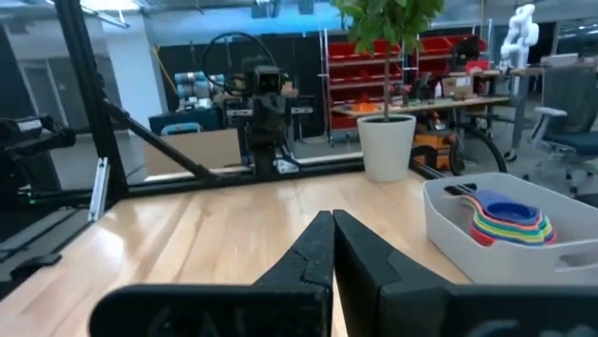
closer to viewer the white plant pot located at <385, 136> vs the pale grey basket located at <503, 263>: The pale grey basket.
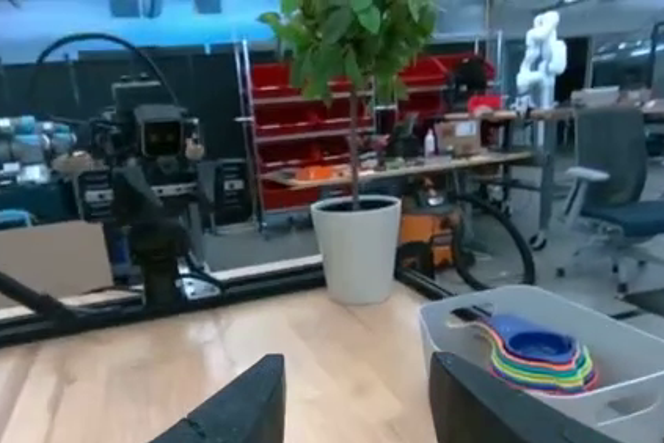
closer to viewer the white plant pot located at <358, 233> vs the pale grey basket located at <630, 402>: The pale grey basket.
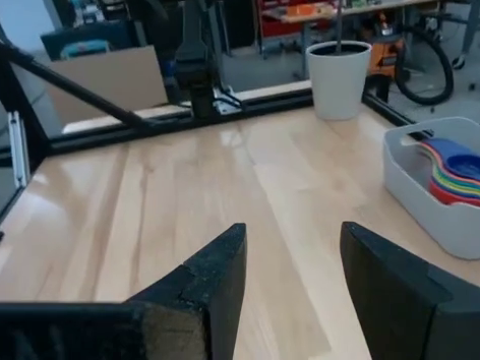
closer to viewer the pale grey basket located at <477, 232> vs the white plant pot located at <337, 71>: The pale grey basket.
